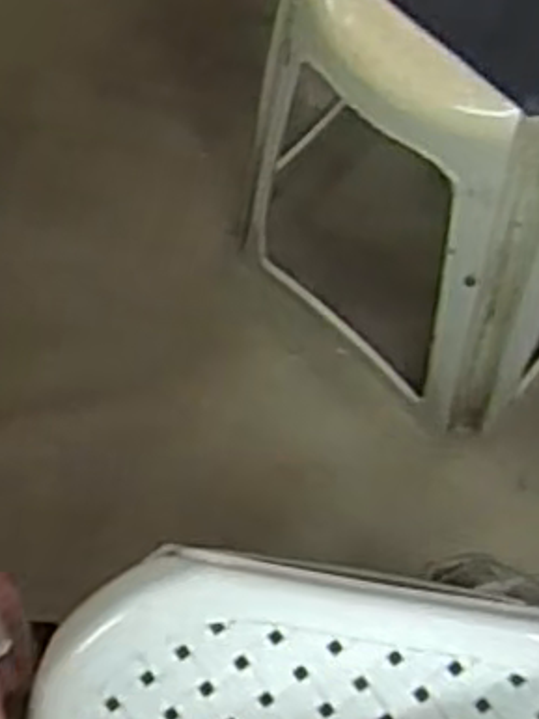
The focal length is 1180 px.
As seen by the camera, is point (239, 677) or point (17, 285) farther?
point (17, 285)

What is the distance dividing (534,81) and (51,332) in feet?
2.257

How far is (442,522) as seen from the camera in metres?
1.171

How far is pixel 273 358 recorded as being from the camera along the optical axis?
4.007 feet

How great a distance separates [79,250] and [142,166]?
4.52 inches

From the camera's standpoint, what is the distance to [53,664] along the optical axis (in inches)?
23.78

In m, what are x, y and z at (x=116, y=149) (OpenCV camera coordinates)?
(-0.168, -0.231, 1.284)

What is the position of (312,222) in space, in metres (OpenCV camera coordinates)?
(0.046, -0.148, 1.264)

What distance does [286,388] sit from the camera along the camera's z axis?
1217mm

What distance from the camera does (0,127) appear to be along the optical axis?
51.45 inches

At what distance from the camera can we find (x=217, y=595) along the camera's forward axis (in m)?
0.602

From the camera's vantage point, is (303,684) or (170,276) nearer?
(303,684)

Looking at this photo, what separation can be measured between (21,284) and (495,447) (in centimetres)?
52.4

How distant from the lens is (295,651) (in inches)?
23.33

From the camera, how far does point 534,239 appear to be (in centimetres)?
83.5

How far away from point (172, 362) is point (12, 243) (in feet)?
0.736

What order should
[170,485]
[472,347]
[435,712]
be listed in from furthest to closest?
[170,485], [472,347], [435,712]

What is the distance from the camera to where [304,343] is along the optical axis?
1219mm

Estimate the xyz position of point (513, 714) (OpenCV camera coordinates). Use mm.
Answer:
(117, 170, 581)

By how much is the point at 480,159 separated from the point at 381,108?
70 millimetres

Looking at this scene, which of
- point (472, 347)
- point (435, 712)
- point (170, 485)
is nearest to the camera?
point (435, 712)

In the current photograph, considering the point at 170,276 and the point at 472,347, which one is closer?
the point at 472,347

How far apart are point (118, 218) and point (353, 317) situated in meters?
0.276
